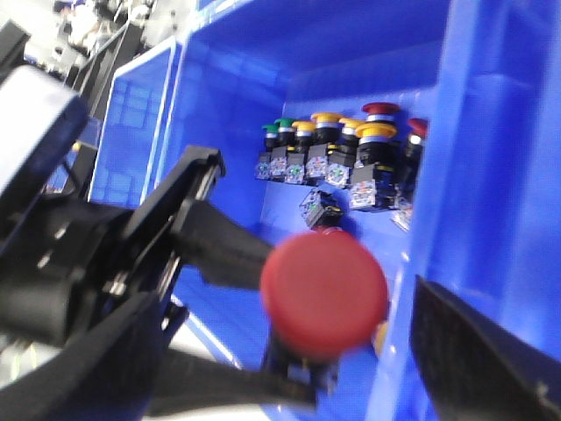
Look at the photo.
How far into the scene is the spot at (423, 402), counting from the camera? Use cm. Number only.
20.5
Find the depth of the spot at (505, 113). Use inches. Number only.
7.4
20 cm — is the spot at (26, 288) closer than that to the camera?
yes
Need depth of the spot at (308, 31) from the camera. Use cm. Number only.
43.7
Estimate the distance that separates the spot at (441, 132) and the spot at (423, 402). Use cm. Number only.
12.6
